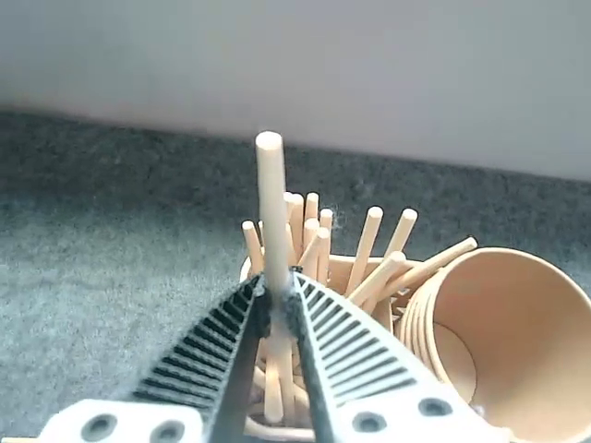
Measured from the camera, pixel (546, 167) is 0.45 m away.
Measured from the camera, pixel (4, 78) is 0.34 m away.
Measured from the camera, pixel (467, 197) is 0.42 m away.
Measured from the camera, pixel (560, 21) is 0.29 m away.
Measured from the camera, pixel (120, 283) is 0.32 m away.
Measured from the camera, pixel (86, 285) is 0.31 m away.
